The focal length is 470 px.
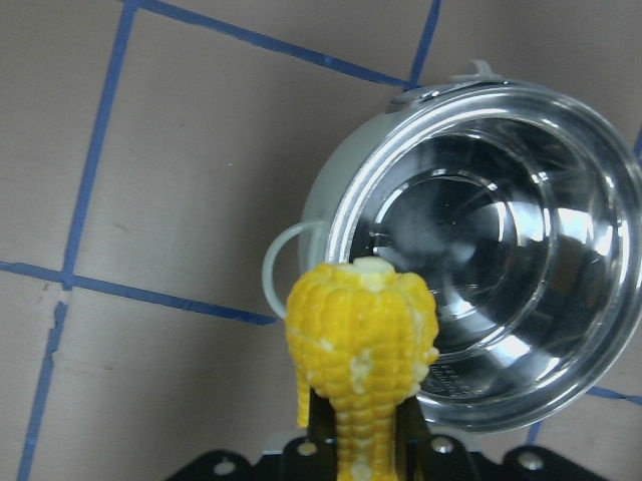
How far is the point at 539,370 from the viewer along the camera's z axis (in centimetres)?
35.8

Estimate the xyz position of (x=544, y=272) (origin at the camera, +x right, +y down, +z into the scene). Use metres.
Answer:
(0.191, 0.026, 0.403)

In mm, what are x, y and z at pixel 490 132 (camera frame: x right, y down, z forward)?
(130, -86, 365)

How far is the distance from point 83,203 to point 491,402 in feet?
1.194

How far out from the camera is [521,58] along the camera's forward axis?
1.401 feet

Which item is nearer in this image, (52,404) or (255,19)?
(255,19)

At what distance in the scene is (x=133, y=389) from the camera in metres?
0.428

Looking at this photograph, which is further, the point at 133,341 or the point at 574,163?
the point at 133,341

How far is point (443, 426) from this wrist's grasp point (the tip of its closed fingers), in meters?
0.192

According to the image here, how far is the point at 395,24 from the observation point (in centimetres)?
40.6

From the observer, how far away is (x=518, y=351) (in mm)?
384

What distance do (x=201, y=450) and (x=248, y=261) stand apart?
0.191 metres

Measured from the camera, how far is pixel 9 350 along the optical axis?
0.406m

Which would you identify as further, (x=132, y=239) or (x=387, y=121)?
(x=132, y=239)

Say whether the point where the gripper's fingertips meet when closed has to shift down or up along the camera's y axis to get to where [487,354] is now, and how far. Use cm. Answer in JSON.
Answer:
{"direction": "down", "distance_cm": 3.8}

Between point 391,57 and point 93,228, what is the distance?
0.981 ft

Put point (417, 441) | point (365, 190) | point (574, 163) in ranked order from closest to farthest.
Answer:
point (417, 441) < point (365, 190) < point (574, 163)

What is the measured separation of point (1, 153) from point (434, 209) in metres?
0.365

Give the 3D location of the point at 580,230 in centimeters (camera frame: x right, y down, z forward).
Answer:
(20.6, -0.9, 37.3)

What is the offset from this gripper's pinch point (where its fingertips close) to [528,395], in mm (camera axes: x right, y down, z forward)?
(139, 56, 183)

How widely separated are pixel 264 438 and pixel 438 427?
0.201m

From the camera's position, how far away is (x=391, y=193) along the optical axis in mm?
394

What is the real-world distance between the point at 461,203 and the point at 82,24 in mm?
348

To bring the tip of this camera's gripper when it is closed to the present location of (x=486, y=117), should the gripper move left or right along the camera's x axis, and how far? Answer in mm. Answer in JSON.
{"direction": "right", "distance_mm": 97}

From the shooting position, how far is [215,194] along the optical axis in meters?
0.410

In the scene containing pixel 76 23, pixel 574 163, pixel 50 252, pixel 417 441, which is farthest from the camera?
pixel 50 252

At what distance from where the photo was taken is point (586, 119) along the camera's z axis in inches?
12.21
